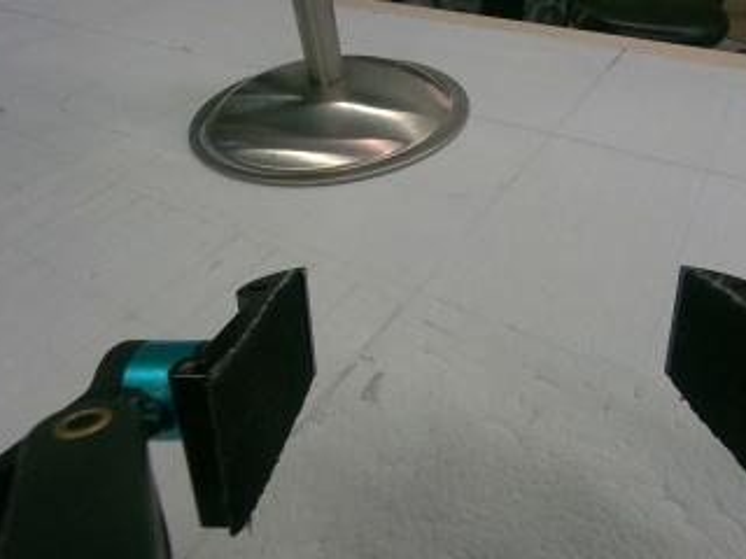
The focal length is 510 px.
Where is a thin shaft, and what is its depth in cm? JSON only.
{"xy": [313, 40], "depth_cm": 24.6}
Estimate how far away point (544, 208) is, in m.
0.21
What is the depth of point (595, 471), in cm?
12.6
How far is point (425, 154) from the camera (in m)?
0.24
